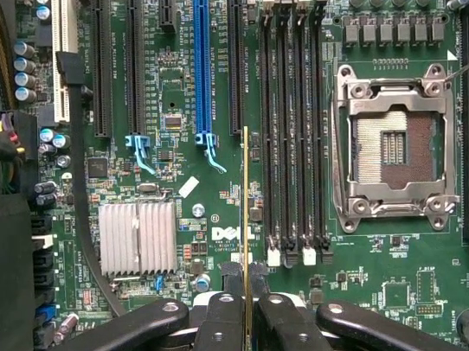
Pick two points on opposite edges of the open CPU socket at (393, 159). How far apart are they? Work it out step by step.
Actual size ≈ 8.4 cm
Endpoints: (391, 79), (396, 216)
Size in pixels = √((396 - 391)² + (216 - 79)²) = 137 px
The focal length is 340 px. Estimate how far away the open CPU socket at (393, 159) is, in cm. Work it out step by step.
Distance = focal length × actual size / size in pixels = 340 × 8.4 / 137 = 20.8 cm
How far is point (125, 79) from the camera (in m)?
0.211
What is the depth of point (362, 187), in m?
0.207
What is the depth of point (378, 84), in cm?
20.8
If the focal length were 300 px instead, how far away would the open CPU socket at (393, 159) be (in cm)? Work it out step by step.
Distance = focal length × actual size / size in pixels = 300 × 8.4 / 137 = 18.4 cm
